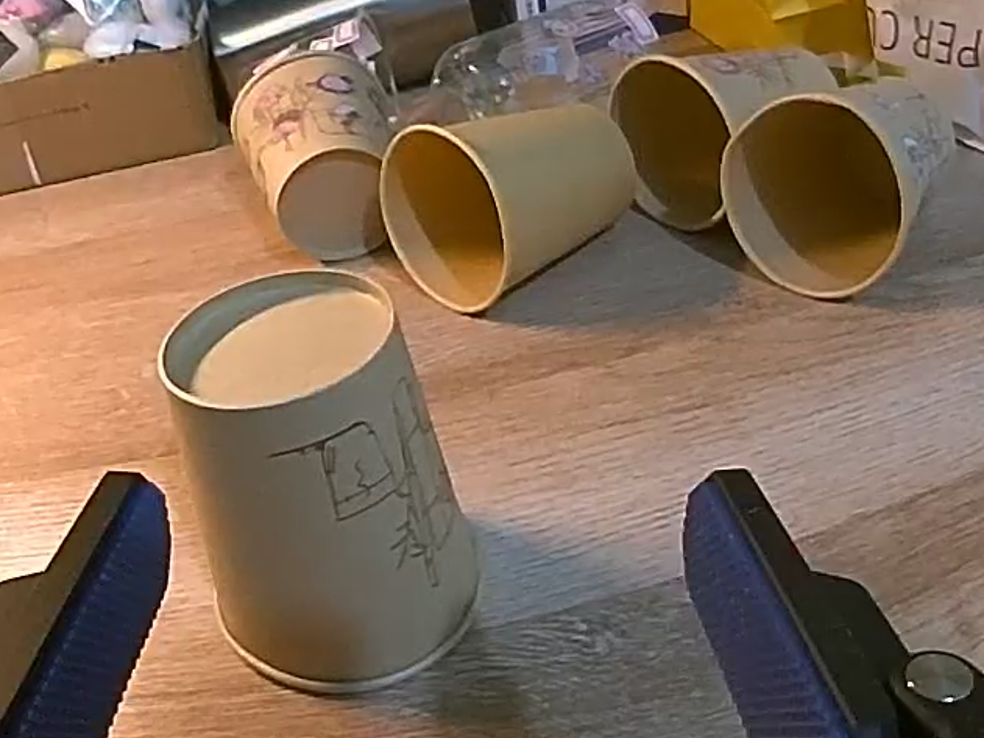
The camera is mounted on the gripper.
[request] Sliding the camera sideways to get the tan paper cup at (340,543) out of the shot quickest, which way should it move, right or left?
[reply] Right
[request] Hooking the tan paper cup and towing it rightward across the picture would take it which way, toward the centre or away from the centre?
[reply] Toward the centre
